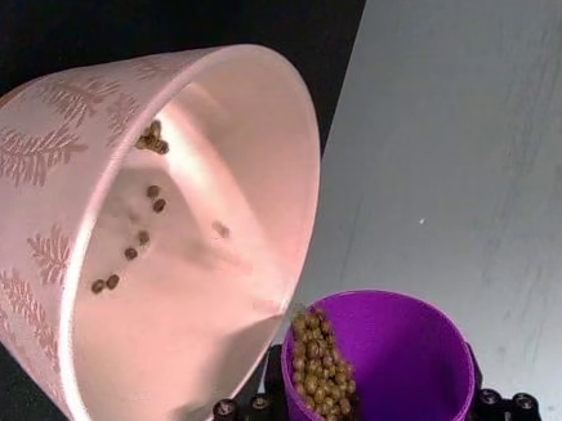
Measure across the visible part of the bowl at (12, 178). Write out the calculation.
Real size ≈ 12.2 cm
Opposite edges: (5, 346), (304, 88)
Size in the image = sqrt((304 - 5)^2 + (346 - 88)^2) = 395 px
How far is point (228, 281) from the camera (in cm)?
22.5
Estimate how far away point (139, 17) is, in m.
0.210
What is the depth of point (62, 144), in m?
0.124
